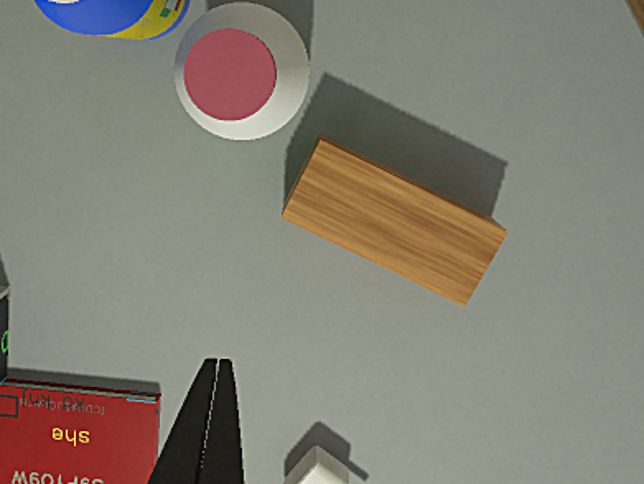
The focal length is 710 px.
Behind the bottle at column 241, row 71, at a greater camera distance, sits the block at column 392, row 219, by 4.9 inches.
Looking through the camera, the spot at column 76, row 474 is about 16.1 inches away.
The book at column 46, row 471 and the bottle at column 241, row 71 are 11.6 inches apart.
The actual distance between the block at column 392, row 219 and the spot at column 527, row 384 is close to 5.2 inches.
